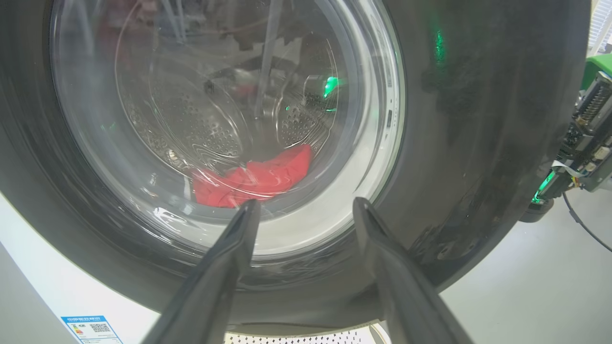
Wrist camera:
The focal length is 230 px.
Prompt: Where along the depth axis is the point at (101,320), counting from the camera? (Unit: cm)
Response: 37.3 centimetres

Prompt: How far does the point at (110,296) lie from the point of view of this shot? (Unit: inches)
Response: 13.8 inches

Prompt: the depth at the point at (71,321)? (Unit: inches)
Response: 14.3 inches

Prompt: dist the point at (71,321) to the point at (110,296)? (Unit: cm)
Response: 10.5 centimetres

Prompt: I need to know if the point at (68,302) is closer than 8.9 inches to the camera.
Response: no

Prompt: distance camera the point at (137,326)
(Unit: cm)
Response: 39.8 centimetres

